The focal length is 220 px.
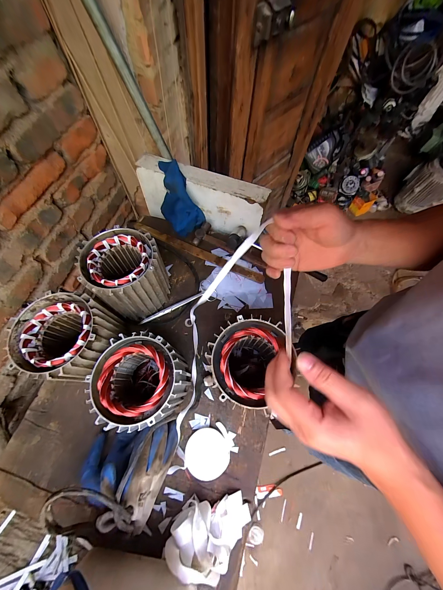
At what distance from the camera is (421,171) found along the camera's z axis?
1.039m

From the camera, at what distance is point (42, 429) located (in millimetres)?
411

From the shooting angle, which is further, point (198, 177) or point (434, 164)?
point (434, 164)

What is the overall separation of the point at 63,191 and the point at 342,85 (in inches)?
50.17

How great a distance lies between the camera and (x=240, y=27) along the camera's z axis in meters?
0.402

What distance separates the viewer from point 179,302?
52.0 centimetres

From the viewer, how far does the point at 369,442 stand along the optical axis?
0.584ft

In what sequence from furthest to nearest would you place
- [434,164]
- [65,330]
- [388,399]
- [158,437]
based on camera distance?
[434,164], [65,330], [158,437], [388,399]

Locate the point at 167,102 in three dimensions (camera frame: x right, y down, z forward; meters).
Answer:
(-0.120, -0.431, 0.491)

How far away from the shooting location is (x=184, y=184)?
0.519 metres

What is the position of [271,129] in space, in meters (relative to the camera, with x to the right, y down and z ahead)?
(0.166, -0.550, 0.728)

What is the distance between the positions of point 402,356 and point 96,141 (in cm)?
74.0

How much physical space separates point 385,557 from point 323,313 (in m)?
1.041

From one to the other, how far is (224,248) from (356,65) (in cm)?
108.9

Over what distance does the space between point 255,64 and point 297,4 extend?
10.4cm

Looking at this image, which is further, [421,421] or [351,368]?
[351,368]

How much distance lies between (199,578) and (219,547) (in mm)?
42

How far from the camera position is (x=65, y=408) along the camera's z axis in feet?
1.408

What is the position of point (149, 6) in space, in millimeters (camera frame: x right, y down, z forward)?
(-113, -451, 344)

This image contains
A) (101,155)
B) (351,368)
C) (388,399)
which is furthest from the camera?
(101,155)

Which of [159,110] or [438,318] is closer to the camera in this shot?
[438,318]

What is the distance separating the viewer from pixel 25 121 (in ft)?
1.273

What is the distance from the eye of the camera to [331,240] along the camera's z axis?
257 millimetres
